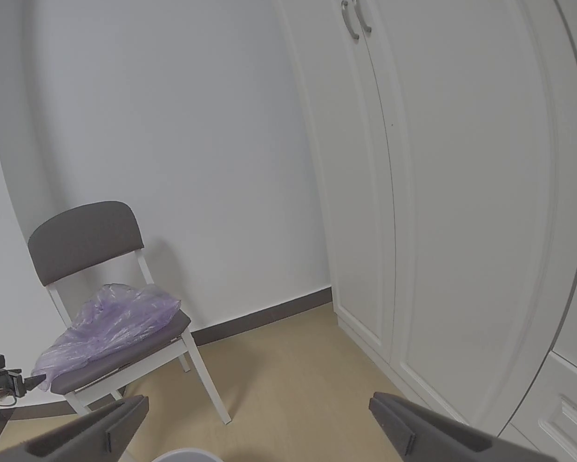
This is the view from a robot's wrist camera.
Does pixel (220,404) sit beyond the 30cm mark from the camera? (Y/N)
Y

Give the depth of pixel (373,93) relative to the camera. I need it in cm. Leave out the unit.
52.9

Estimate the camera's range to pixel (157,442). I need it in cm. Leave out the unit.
53.5

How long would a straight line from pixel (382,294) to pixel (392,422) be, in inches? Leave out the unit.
26.8

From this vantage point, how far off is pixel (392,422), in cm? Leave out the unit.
6.8

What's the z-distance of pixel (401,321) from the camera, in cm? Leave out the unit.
62.1

